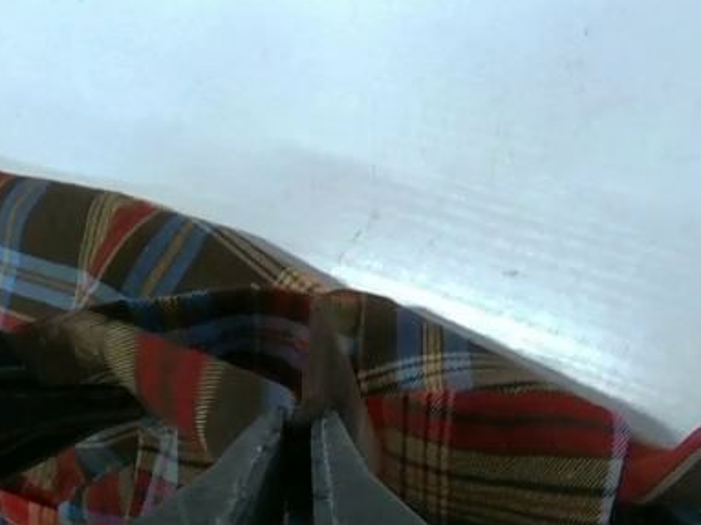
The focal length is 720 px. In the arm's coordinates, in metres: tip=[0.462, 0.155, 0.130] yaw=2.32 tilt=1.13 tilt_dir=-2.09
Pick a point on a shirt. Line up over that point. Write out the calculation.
Shirt: pixel (493, 450)
Where the gripper would land: (297, 427)
Error right in the picture ≈ 0.015 m
Error up in the picture ≈ -0.004 m
Picture right, in the arm's axes = (cos(yaw), sin(yaw)) = (cos(2.32), sin(2.32)) = (-0.681, 0.732)
Picture up, in the arm's axes = (-sin(yaw), cos(yaw)) = (-0.732, -0.681)
Move = error right · picture right + error up · picture up = 0.015 · (-0.681, 0.732) + (-0.004) · (-0.732, -0.681) = (-0.007, 0.014) m
Target = tip + move = (0.462, 0.155) + (-0.007, 0.014) = (0.455, 0.169) m
Length of the move = √((-0.007)² + 0.014²) = 0.016 m
Lined up already (within 0.02 m)? 0.016 < 0.02, so yes
